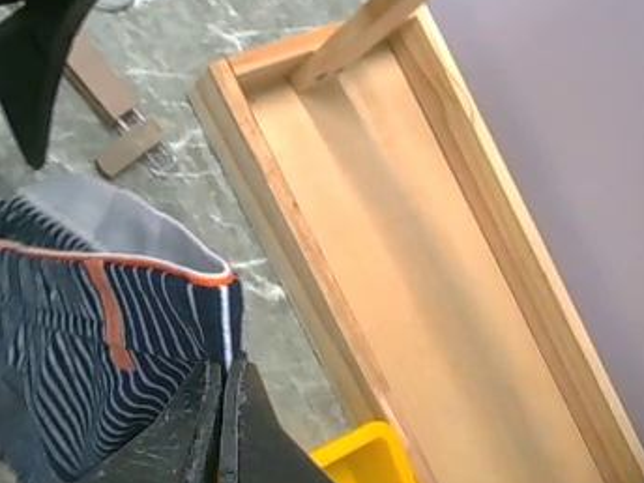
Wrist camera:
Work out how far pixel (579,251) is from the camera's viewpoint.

It's roughly 70.7 centimeters from the lens.

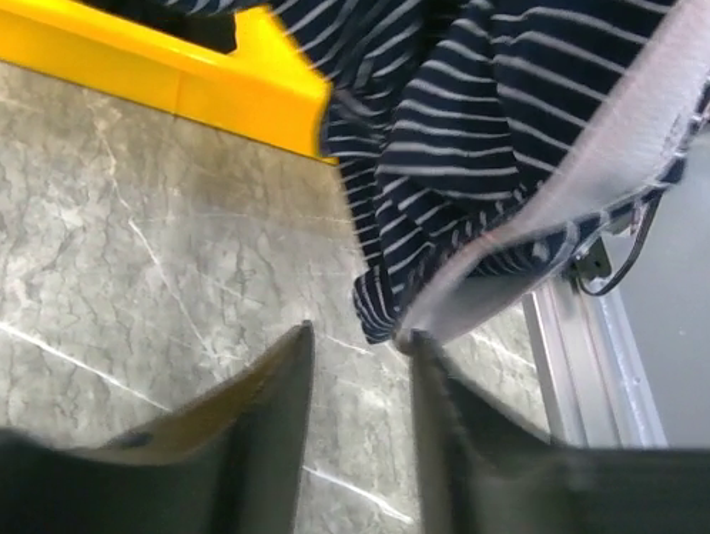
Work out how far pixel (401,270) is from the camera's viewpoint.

It's roughly 13.0 centimeters from the lens.

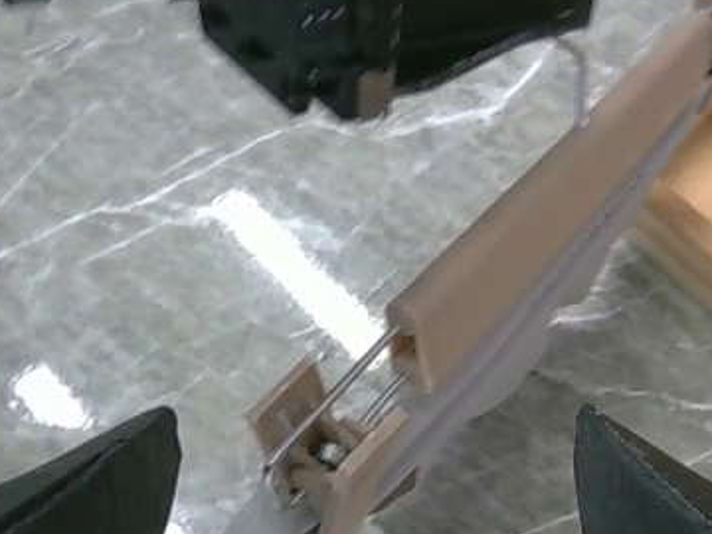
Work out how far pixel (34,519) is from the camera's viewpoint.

It's roughly 9.3 centimeters from the lens.

